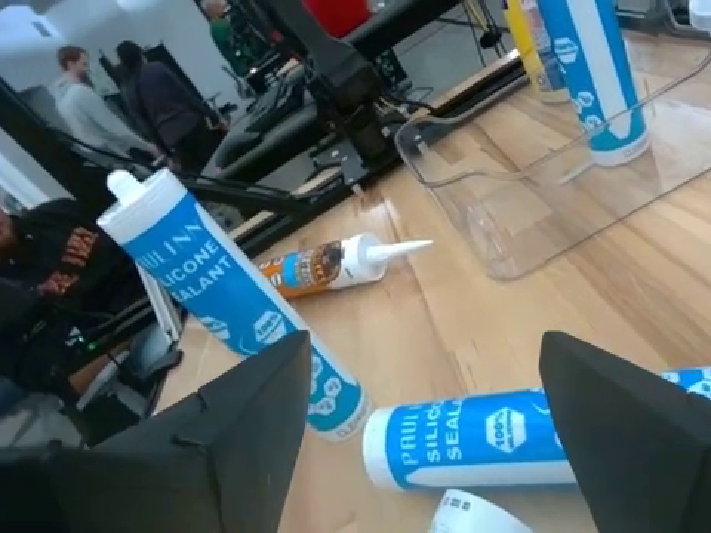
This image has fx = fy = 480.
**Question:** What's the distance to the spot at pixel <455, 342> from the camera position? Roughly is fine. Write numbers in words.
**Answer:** thirty-six centimetres

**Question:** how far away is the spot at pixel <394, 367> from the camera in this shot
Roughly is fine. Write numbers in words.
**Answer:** thirty-eight centimetres

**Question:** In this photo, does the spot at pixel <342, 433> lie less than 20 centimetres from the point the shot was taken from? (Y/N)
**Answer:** N

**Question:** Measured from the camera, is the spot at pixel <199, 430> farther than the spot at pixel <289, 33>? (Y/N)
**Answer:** N

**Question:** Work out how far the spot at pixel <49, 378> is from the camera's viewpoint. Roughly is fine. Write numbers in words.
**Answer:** eighty-five centimetres

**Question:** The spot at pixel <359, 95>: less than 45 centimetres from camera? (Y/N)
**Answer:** N

